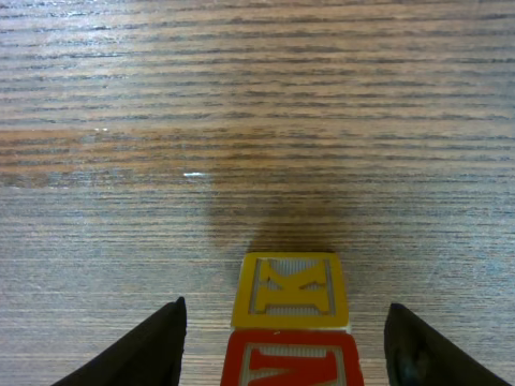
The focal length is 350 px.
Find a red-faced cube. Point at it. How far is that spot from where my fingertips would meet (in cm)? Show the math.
Where the fingertips would meet: at (284, 319), depth ≈ 9.5 cm
Red-faced cube: at (275, 358), depth ≈ 7.8 cm
Ahead = object depth − fingertip depth = 7.8 − 9.5 = -1.7 cm
Right of the fingertips ≈ -0.2 cm
Down from the fingertips ≈ 0.2 cm
Distance = √(ahead² + right² + down²) = √((-1.7)² + (-0.2)² + 0.2²) = 1.7 cm
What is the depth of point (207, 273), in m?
0.12
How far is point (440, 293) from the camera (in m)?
0.12
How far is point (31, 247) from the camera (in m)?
0.11
